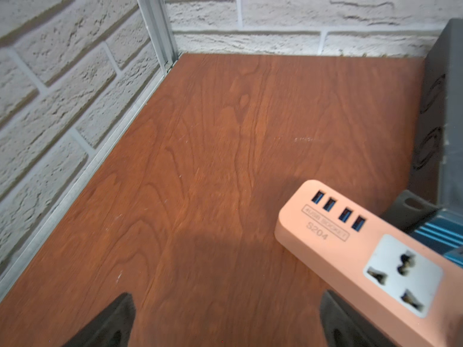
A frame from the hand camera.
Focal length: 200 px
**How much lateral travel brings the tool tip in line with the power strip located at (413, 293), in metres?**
right by 0.10 metres

